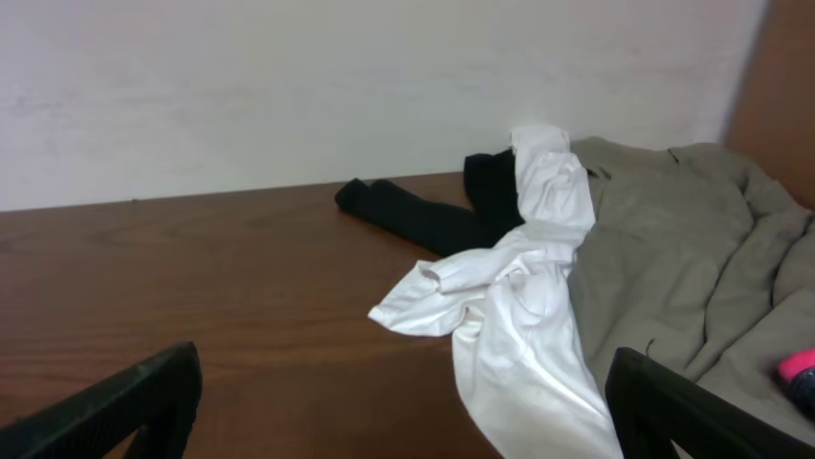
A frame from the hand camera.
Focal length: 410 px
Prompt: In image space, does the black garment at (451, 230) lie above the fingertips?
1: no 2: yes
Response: 2

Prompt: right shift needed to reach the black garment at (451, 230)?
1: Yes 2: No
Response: 1

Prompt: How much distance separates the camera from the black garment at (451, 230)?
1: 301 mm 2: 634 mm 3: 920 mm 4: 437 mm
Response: 4

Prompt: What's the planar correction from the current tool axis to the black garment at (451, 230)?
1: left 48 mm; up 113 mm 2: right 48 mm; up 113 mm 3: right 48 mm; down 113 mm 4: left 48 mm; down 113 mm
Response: 3

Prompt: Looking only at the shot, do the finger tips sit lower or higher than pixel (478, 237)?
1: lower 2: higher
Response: 1

